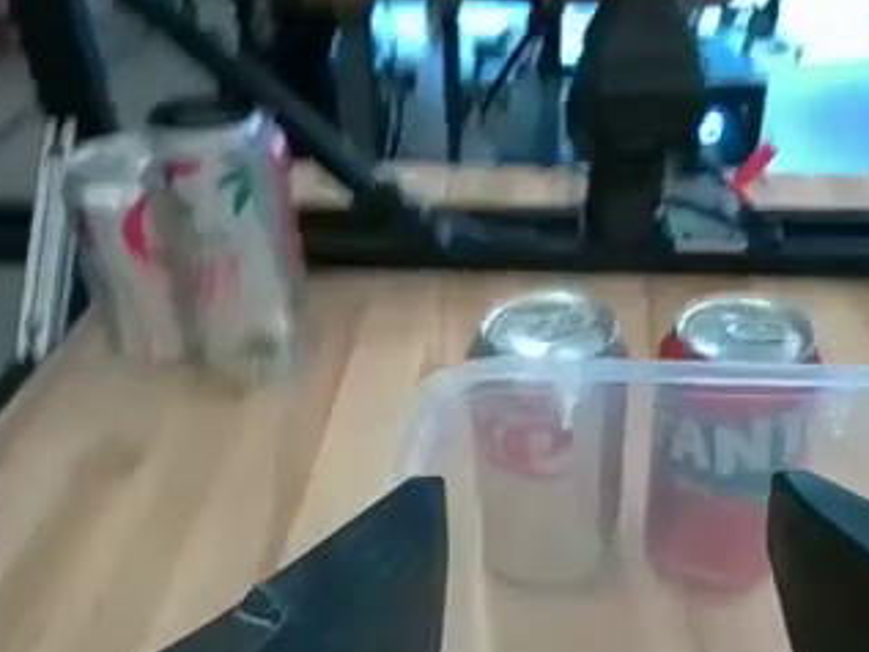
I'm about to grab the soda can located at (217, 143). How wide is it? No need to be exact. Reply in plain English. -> roughly 0.06 metres
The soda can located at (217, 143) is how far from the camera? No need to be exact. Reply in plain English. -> It's roughly 0.44 metres from the lens.
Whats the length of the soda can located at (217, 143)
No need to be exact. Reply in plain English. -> 0.16 metres end to end.
